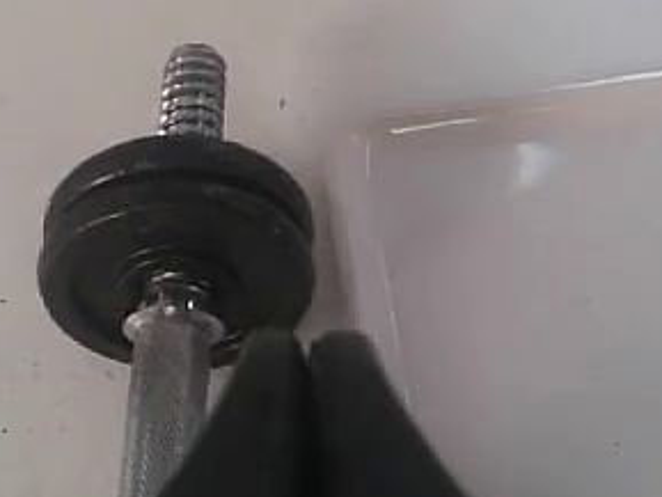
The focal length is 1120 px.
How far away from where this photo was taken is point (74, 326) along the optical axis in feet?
1.241

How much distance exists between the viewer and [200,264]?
35.8cm

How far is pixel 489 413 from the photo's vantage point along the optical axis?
1.296 ft

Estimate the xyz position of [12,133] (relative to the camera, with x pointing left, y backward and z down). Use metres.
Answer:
(0.135, -0.472, -0.048)

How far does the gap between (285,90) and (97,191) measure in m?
0.150

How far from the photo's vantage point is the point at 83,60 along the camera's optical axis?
494 millimetres

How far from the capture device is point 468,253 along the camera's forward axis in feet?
1.412

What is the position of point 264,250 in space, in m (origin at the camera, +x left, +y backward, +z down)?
(0.021, -0.359, 0.001)

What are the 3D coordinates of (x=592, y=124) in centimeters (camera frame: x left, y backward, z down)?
(-10.6, -46.2, -5.1)

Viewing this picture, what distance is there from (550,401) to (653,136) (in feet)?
0.415

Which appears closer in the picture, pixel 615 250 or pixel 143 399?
pixel 143 399

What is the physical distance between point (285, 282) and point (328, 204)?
0.267ft

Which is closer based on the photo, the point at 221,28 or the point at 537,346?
the point at 537,346

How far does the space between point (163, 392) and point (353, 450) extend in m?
0.256

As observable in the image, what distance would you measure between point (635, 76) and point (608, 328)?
121 mm

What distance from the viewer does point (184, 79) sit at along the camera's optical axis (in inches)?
16.26

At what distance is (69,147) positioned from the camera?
46.7 cm

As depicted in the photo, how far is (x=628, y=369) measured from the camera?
15.83 inches

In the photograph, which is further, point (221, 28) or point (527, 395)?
point (221, 28)

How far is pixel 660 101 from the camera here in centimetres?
46.6
